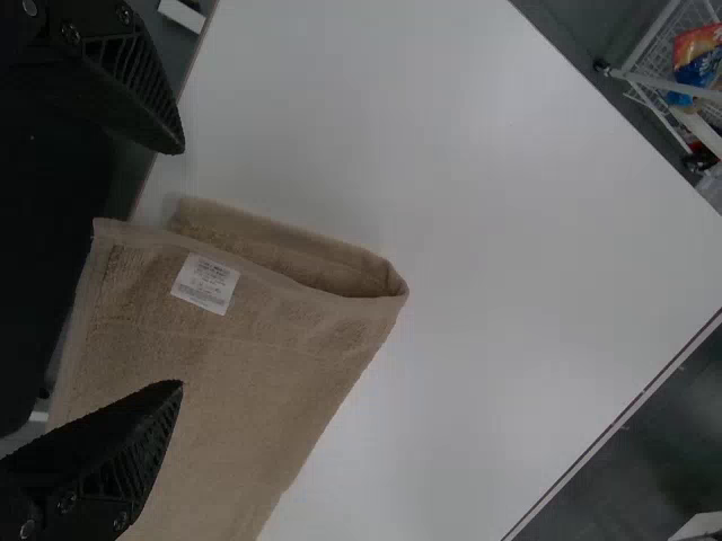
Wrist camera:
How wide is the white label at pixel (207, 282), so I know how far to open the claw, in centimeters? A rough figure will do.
3 cm.
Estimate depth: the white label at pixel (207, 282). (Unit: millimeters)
242 mm.
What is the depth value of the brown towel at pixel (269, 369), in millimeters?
290 mm.
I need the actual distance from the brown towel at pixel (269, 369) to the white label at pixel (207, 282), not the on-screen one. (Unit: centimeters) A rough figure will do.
8 cm.
